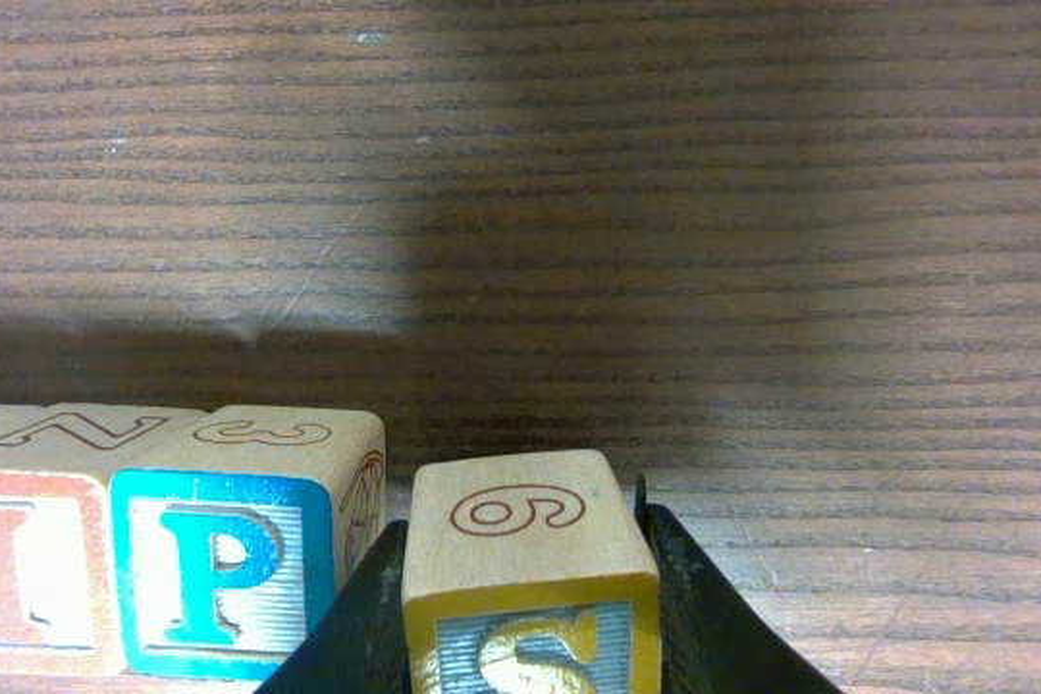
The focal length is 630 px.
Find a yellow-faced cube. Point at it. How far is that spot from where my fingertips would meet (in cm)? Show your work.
Where the fingertips would meet: pixel (511, 574), depth ≈ 9.5 cm
Yellow-faced cube: pixel (529, 565), depth ≈ 7.5 cm
Forward = object depth − fingertip depth = 7.5 − 9.5 = -2.0 cm
Right of the fingertips ≈ 0.2 cm
Down from the fingertips ≈ -0.8 cm
Straight-line distance = √(forward² + right² + down²) = √((-2.0)² + 0.2² + (-0.8)²) = 2.2 cm
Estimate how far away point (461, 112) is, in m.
0.100
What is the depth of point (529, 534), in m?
0.080
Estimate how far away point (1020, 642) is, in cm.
11.3
